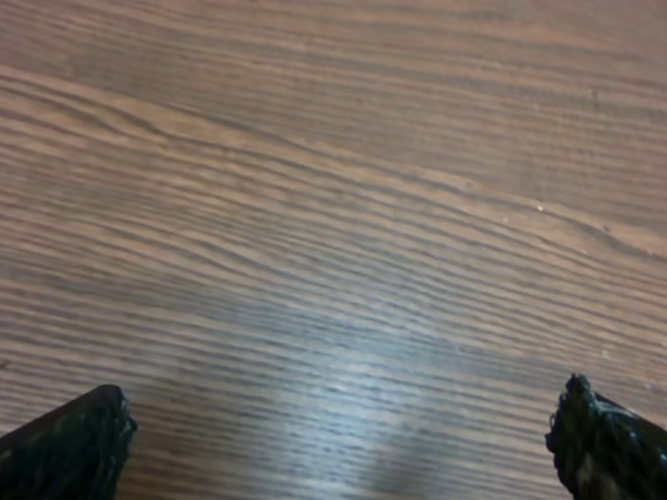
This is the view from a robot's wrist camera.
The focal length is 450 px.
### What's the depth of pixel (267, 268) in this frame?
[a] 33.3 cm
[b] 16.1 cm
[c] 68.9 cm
b

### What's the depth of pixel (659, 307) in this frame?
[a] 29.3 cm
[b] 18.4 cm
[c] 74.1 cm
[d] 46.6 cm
b

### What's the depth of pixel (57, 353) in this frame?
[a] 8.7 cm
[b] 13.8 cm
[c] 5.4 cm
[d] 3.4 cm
b

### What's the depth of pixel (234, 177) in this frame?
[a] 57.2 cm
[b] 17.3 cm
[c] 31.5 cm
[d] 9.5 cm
b

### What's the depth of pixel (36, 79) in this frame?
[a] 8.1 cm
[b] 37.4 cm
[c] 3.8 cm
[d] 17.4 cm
d

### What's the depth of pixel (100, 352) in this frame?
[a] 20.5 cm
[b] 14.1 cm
b

